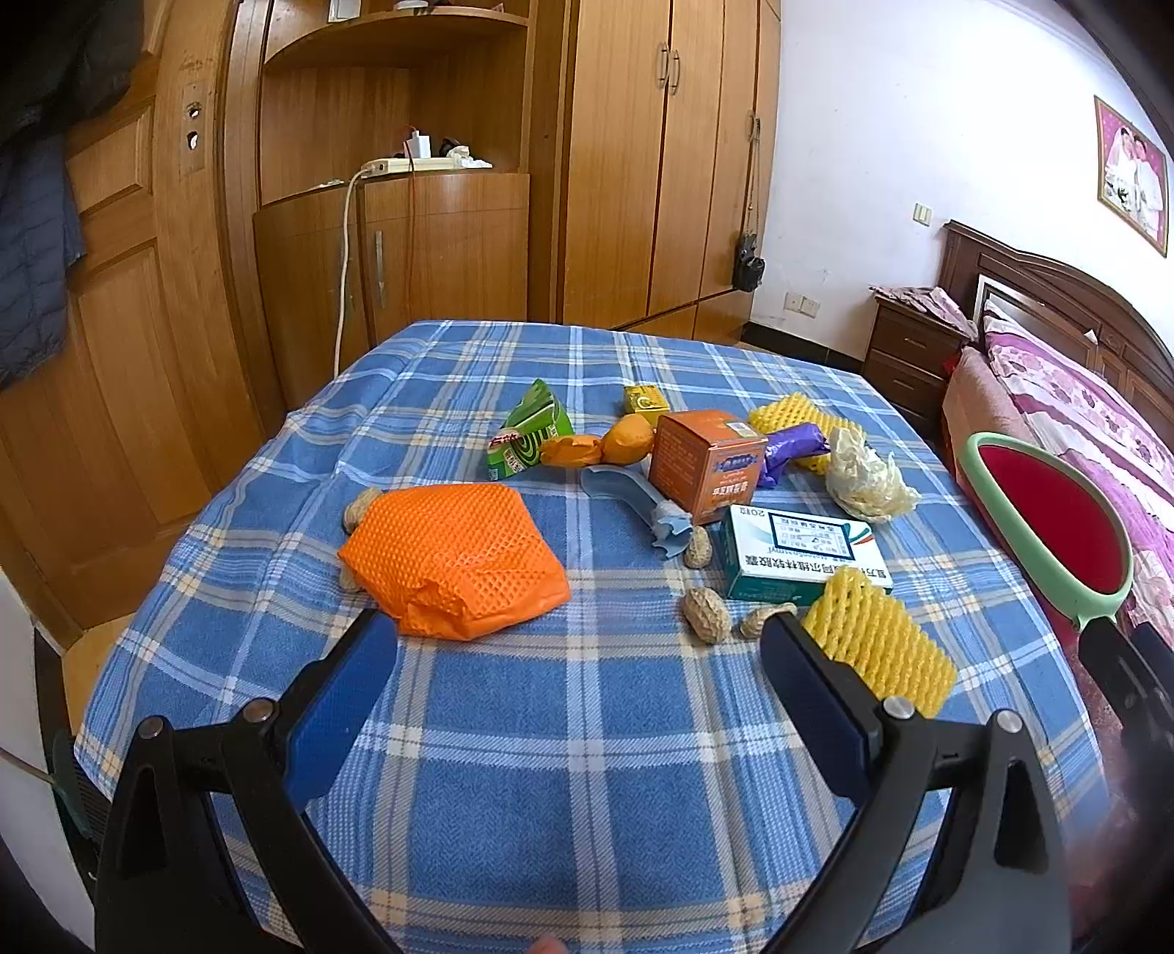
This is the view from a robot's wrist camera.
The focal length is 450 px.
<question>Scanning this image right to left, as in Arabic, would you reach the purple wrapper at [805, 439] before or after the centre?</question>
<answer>Before</answer>
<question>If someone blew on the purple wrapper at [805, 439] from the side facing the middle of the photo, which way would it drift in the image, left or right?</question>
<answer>Right</answer>
